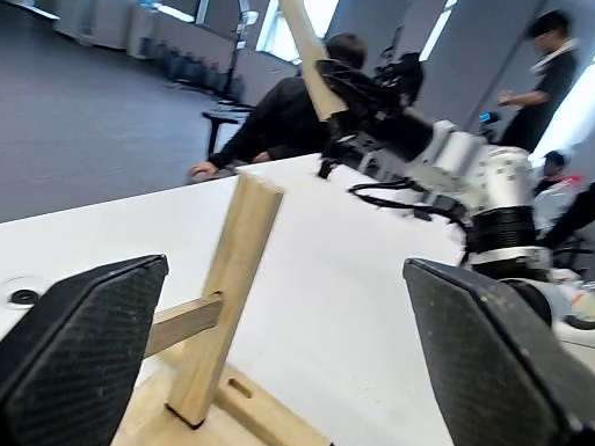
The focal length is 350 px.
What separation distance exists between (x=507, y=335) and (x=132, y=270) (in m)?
0.077

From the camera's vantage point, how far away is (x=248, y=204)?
0.850 feet

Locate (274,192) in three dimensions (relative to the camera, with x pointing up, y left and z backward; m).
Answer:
(0.021, 0.017, -0.254)

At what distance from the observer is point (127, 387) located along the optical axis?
0.075 meters

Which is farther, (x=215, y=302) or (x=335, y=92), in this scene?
(x=335, y=92)

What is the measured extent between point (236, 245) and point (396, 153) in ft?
0.718

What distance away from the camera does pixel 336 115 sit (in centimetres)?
37.7

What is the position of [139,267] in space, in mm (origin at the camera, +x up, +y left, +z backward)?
(-11, 39, -85)

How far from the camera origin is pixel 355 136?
384 millimetres

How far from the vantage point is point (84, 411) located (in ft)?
0.196

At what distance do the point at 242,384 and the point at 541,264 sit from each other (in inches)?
12.46

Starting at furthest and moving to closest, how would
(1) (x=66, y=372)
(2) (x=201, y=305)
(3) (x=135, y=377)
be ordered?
(2) (x=201, y=305), (3) (x=135, y=377), (1) (x=66, y=372)

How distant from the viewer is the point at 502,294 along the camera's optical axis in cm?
6.7

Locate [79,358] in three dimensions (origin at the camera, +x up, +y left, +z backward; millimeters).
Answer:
(-24, 38, -59)

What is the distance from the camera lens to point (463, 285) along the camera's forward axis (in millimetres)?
70

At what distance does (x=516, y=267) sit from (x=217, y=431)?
32.0 cm

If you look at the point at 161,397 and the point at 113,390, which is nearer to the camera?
the point at 113,390

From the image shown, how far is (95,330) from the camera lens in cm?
6.4

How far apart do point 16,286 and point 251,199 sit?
1.060ft

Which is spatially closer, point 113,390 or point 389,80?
point 113,390

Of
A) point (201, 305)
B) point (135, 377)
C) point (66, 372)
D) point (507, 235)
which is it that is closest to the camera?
point (66, 372)

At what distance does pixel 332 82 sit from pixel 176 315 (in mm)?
273

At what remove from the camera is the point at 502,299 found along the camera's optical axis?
0.065m
